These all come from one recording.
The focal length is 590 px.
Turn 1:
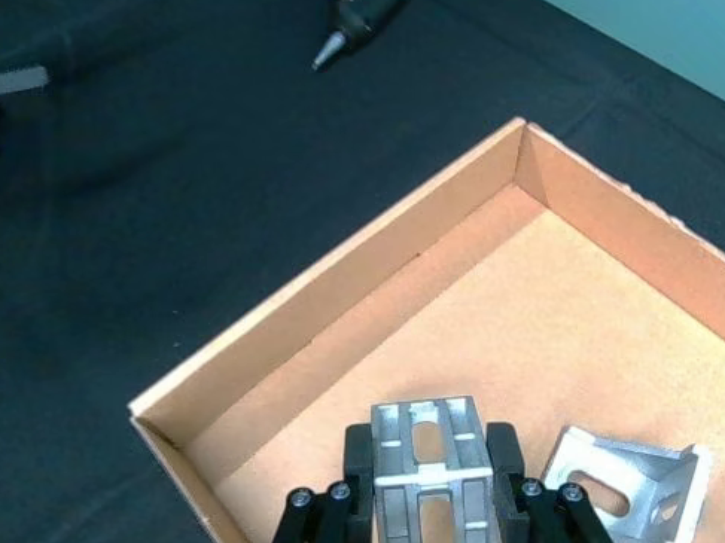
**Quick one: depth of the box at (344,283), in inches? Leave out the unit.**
9.5

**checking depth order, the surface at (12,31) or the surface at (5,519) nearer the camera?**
surface at (5,519)

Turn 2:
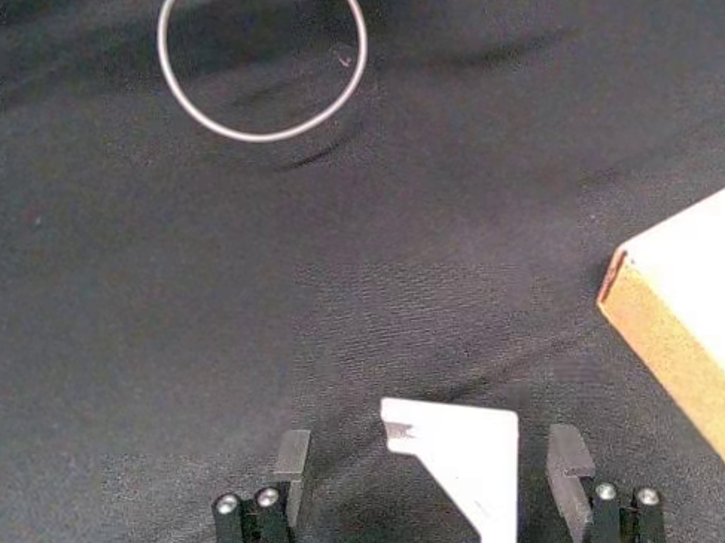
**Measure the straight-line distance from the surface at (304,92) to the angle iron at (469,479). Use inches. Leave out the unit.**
8.1

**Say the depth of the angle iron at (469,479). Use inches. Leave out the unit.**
6.3

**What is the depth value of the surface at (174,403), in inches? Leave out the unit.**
8.6

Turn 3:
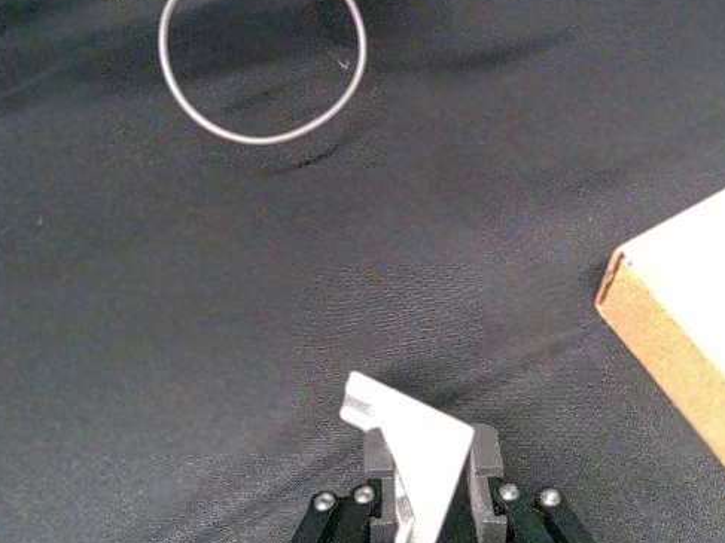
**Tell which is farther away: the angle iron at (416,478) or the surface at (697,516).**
surface at (697,516)

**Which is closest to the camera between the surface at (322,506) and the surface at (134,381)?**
surface at (322,506)

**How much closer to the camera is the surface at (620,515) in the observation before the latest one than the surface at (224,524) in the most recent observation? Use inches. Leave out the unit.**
2.6

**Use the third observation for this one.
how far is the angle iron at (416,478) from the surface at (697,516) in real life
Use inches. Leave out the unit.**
3.9

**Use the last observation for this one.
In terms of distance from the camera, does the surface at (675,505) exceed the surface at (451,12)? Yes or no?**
no

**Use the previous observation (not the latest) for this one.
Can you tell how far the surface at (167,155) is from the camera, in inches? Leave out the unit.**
11.1

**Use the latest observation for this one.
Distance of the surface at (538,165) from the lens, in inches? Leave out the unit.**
10.2

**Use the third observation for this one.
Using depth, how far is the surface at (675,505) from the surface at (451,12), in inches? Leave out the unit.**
10.3

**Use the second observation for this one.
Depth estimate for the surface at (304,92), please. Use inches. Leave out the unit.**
11.5

